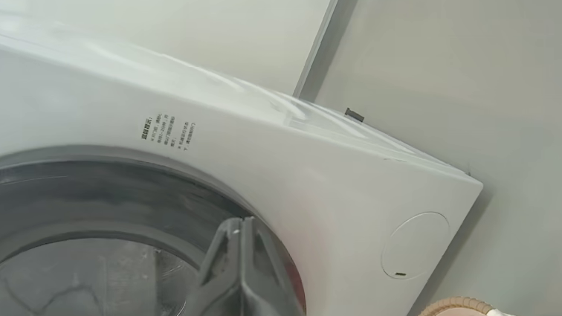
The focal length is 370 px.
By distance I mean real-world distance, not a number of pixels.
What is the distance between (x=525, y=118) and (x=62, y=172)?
0.56m

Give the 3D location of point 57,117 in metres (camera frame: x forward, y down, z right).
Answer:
(0.332, -0.038, -0.203)

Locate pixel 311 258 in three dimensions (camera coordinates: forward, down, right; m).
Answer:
(0.457, 0.126, 0.039)

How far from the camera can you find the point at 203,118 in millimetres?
374

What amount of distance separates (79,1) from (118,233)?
2.229 ft

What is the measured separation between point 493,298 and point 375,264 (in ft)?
0.51

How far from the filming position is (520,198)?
489mm

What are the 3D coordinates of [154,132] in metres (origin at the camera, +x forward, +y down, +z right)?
(0.362, -0.025, -0.123)

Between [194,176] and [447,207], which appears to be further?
[447,207]

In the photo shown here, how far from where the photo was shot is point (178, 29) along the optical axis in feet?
3.00

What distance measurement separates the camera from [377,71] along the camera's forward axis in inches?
35.06

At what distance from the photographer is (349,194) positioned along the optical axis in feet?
1.47

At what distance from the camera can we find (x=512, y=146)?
52.7cm

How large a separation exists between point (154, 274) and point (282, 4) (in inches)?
29.58

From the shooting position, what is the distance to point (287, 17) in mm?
979

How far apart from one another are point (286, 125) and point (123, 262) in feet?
0.81

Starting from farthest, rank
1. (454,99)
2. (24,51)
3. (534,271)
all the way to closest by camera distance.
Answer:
(454,99) > (534,271) > (24,51)

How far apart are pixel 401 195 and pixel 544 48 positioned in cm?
27.9

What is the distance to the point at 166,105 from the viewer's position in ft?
1.18

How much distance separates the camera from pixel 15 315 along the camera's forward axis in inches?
15.26

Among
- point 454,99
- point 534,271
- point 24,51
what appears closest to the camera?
point 24,51

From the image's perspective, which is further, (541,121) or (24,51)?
(541,121)

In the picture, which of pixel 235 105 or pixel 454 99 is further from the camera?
pixel 454 99
